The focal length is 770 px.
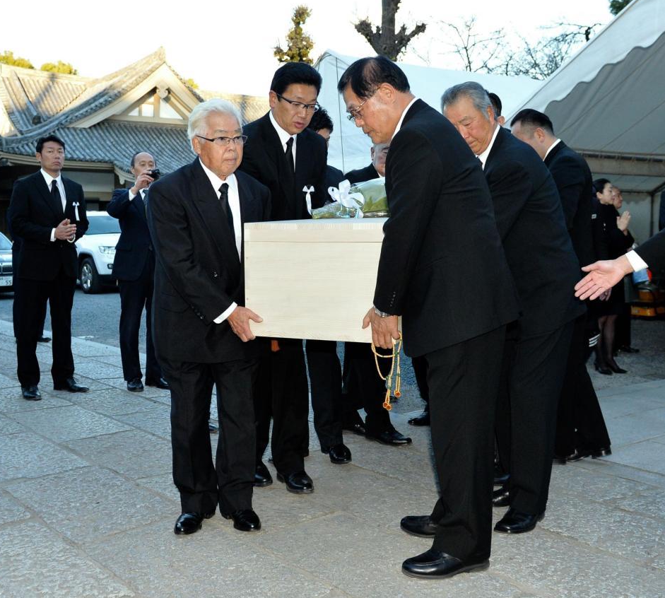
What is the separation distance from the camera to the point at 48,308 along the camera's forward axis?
1327 cm

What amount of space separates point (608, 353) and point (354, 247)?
5290mm

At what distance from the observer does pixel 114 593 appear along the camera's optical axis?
2.71 meters

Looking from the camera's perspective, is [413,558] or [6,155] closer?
[413,558]

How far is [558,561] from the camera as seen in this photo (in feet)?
9.84

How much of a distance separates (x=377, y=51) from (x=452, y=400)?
12.6 meters

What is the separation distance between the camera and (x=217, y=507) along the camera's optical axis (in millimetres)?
3679

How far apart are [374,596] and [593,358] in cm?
626

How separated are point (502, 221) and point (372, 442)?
6.58 ft

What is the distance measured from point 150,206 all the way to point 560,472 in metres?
2.58

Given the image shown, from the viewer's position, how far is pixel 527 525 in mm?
3318

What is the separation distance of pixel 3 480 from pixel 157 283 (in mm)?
1492

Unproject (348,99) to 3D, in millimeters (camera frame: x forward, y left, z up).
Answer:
(2863, -60, 739)

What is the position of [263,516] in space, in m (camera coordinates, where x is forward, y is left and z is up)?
(3.52, 0.31, -0.99)

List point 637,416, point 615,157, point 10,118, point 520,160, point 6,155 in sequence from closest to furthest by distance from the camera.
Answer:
1. point 520,160
2. point 637,416
3. point 615,157
4. point 6,155
5. point 10,118

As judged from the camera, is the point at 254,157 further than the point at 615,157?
No

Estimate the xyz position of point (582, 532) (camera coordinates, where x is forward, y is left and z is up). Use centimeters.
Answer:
(331, -107, -100)

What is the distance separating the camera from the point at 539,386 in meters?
3.47

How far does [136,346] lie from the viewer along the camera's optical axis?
253 inches

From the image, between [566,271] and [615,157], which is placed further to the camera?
[615,157]

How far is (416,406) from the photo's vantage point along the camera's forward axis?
5923 mm

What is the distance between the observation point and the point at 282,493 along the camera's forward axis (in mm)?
3864

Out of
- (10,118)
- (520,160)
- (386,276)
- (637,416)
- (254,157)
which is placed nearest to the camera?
(386,276)
